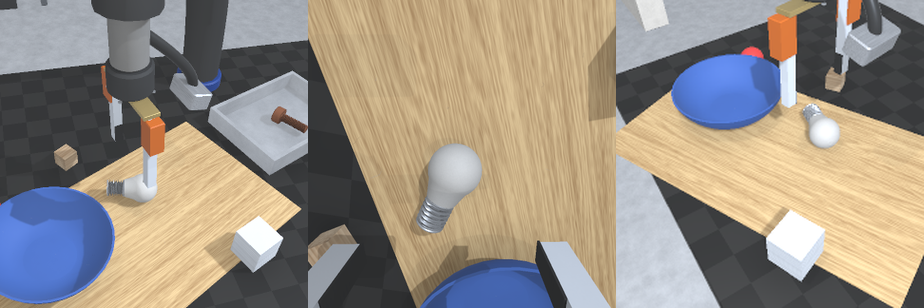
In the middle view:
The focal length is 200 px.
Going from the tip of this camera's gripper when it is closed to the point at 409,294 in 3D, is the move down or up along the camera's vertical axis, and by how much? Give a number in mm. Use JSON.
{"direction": "down", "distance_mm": 106}

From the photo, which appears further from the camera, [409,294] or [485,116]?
[409,294]

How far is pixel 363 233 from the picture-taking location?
8.11 inches

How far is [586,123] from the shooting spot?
17.5 centimetres

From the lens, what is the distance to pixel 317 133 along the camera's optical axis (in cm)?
18.1

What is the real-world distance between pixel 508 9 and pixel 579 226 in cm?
21.1

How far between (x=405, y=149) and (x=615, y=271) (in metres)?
0.260

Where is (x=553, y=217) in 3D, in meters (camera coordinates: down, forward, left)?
(0.064, 0.200, -0.092)

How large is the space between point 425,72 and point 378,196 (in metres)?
0.121

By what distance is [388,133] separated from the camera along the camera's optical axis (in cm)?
17.9

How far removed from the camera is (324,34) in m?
0.160

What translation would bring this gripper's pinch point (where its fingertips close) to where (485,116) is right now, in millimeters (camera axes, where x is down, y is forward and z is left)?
(-82, 73, -27)

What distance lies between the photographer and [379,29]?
15.9 cm

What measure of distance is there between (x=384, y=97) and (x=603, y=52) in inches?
7.29

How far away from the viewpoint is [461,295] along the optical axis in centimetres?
21.9

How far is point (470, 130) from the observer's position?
0.178m

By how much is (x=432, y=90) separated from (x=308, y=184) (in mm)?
146

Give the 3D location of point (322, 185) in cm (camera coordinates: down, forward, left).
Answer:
(2.9, 19.3, 13.0)

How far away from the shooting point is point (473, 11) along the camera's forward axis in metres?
0.155

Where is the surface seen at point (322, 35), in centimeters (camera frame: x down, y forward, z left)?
(-9.2, 16.0, 10.8)

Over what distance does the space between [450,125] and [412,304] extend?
0.205 metres
